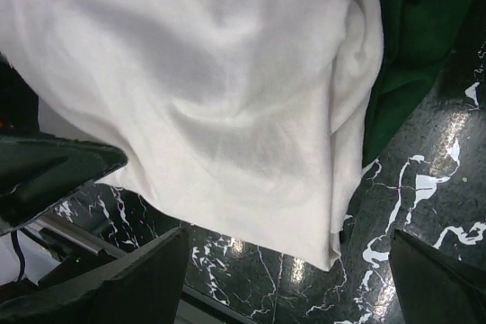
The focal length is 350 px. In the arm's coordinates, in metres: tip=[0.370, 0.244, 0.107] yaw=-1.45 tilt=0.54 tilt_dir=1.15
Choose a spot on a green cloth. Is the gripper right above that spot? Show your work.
Green cloth: at (424, 4)
Going straight down, the gripper lands at: (338, 171)
Gap right in the image: about 0.027 m
Gap up in the image: about 0.081 m
Image right, in the arm's axes = (cos(yaw), sin(yaw)) = (cos(-1.45), sin(-1.45)) = (0.121, -0.993)
Image up, in the arm's axes = (-sin(yaw), cos(yaw)) = (0.993, 0.121)
Move = gap right * image right + gap up * image up = 0.027 * (0.121, -0.993) + 0.081 * (0.993, 0.121) = (0.084, -0.017) m
New position = tip + move = (0.370, 0.244) + (0.084, -0.017) = (0.454, 0.227) m
Distance to move = sqrt(0.084^2 + (-0.017)^2) = 0.086 m
Lined up (within 0.02 m)? 0.086 >= 0.02, so no
